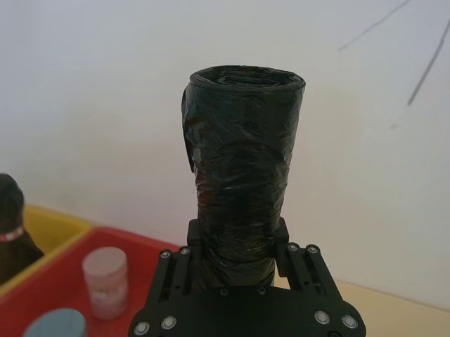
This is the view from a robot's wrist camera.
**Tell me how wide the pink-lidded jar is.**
4.6 cm.

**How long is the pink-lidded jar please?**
9.0 cm.

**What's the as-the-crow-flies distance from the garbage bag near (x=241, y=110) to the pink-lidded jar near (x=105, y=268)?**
30.7 cm.

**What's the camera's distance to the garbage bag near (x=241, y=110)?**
9.7 cm.

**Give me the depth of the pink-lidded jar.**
32.6 cm.

